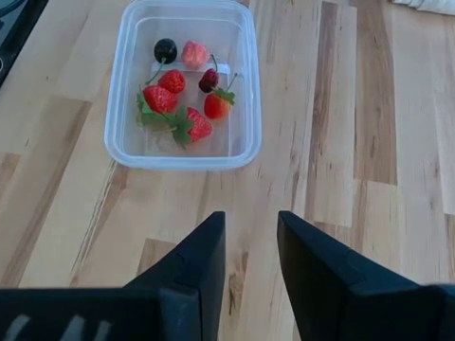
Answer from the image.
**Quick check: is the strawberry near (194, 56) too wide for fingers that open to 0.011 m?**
Yep

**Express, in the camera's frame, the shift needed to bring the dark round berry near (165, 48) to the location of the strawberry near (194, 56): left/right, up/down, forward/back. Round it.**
Right by 0.03 m, then down by 0.01 m, then back by 0.00 m

